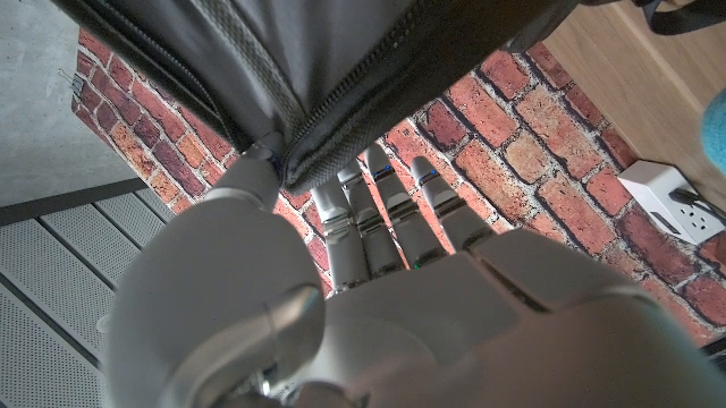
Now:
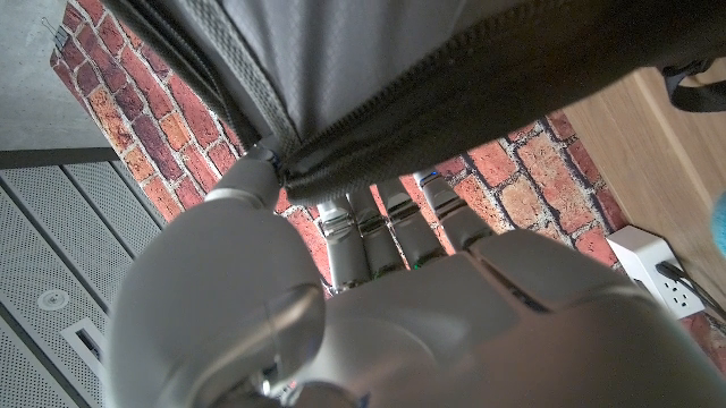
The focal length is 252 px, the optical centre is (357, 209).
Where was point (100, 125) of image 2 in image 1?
[124, 157]
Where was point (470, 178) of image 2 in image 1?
[473, 143]
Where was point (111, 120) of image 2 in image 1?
[133, 151]
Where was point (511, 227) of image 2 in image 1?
[519, 183]
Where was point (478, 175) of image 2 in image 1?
[480, 138]
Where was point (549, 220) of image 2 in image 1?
[557, 169]
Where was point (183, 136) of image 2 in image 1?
[199, 153]
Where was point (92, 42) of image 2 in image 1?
[105, 83]
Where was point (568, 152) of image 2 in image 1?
[567, 99]
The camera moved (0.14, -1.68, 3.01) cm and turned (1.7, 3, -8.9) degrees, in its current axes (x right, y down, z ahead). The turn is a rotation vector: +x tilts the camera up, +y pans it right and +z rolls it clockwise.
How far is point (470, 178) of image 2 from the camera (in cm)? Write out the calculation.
Match in image 1: (473, 143)
Lens distortion: small
Without the rotation = (473, 143) rotated by (-1.7, -3, 8.9) degrees = (465, 169)
Parallax in y = 169 - 178 = -9 px, too small to triangulate
Depth ~ 49.4 cm
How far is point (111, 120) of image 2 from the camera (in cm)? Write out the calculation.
Match in image 1: (133, 151)
Lens distortion: small
Without the rotation = (133, 151) rotated by (-1.7, -3, 8.9) degrees = (122, 120)
Parallax in x = 122 - 111 = 11 px
Pixels from centre = 122 - 357 = -235 px
Depth = (focal length * move right - pixels from centre * move ahead) / parallax = (252 * 0.14 - (-235) * 3.01) / 11 = (35.28 - (-707.35)) / 11 = 742.63 / 11 = 67.5 cm
